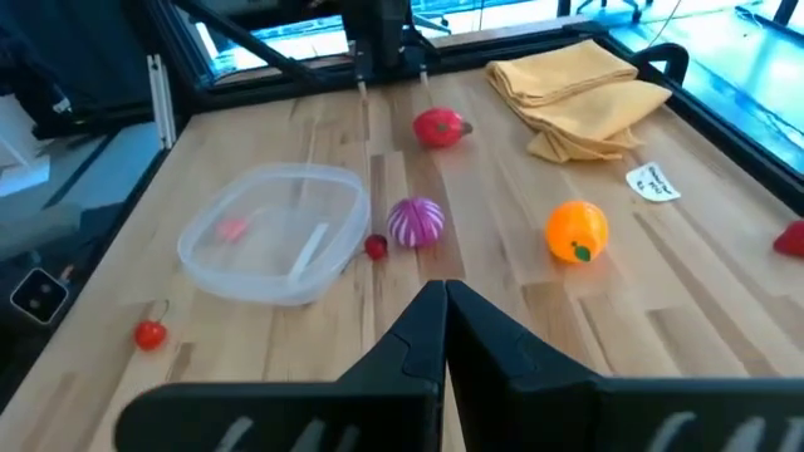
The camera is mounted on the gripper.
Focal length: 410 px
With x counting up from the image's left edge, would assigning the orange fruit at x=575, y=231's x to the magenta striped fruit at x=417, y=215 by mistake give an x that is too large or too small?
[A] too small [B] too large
B
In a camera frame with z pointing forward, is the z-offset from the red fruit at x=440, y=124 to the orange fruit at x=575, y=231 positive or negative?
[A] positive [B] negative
B
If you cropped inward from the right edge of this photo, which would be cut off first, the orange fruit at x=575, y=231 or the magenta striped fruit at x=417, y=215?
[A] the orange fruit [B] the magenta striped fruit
A
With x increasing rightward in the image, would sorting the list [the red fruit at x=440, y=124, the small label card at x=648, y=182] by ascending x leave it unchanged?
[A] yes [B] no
A
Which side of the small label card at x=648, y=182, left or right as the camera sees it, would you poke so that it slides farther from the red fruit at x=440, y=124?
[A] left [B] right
A
